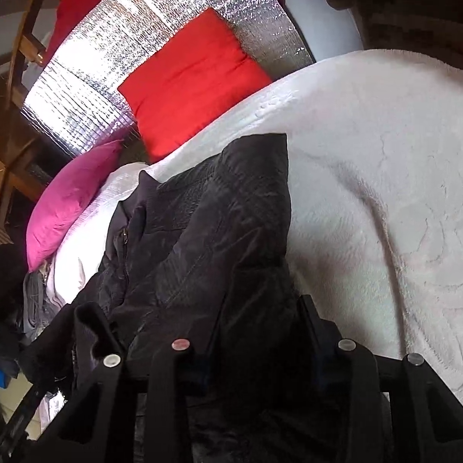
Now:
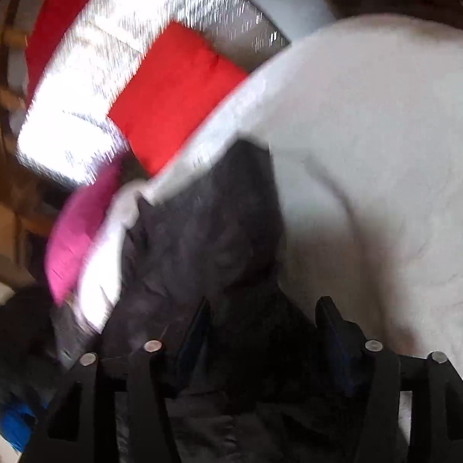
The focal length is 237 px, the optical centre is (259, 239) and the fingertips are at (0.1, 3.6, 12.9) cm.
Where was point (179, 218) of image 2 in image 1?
[187, 199]
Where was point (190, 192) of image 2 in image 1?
[202, 175]
